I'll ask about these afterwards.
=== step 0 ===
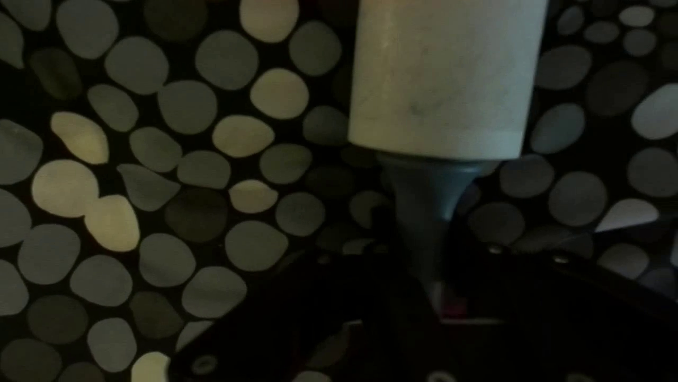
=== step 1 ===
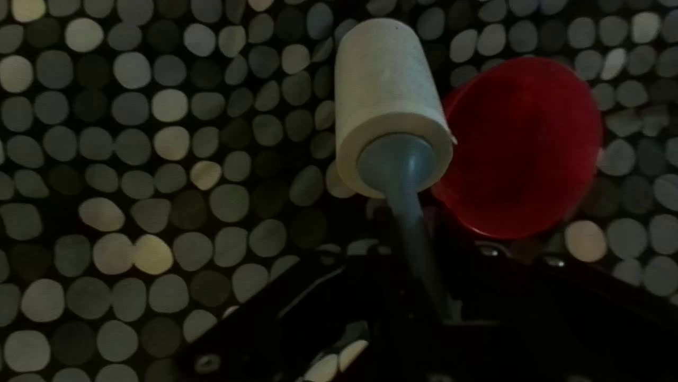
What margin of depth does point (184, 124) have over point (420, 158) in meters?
0.10 m.

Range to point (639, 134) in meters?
0.30 m.

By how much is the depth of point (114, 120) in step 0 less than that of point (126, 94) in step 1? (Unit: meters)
0.10 m.

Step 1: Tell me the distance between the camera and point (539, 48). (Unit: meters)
0.29 m.

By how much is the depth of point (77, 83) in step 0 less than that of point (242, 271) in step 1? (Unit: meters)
0.13 m.

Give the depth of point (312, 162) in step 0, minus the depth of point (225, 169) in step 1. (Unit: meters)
-0.10 m.

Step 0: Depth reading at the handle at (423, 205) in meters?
0.13 m.

